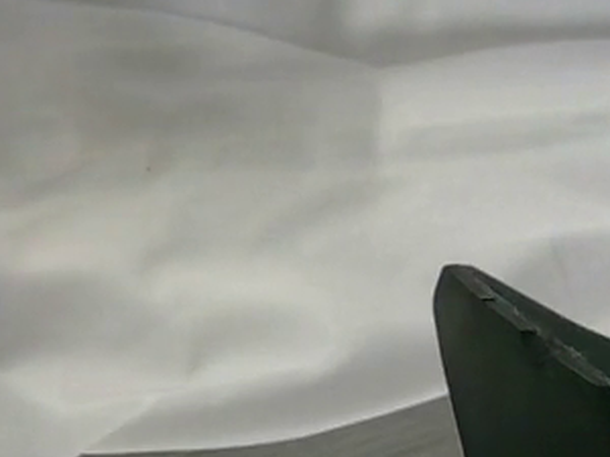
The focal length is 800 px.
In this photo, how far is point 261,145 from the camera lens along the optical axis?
183 mm

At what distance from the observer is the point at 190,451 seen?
0.239 metres

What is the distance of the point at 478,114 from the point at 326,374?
0.083 metres

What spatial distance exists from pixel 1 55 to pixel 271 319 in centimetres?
9.8

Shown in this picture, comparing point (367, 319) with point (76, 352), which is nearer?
point (76, 352)

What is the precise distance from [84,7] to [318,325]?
105 mm

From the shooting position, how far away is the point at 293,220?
0.645ft

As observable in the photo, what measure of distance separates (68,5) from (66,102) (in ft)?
0.066

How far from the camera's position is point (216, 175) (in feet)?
0.603

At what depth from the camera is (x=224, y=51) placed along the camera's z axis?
168 millimetres

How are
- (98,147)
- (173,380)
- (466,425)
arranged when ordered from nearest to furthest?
(466,425), (98,147), (173,380)

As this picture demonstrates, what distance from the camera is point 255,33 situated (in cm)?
16.9

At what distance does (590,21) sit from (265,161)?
82mm

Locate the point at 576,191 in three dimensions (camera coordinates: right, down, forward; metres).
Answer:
(0.069, -0.010, 0.209)

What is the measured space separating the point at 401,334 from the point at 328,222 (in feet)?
0.153

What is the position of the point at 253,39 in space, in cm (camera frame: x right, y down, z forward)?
(-1.1, -4.1, 17.0)

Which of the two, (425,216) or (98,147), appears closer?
(98,147)

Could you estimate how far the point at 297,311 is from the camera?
0.212 m

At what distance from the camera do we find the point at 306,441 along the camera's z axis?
249 millimetres

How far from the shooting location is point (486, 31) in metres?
0.182

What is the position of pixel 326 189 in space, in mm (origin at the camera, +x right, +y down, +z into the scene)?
(5, -9, 194)

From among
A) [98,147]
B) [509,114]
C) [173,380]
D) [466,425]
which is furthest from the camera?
[173,380]

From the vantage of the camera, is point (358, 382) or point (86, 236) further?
point (358, 382)
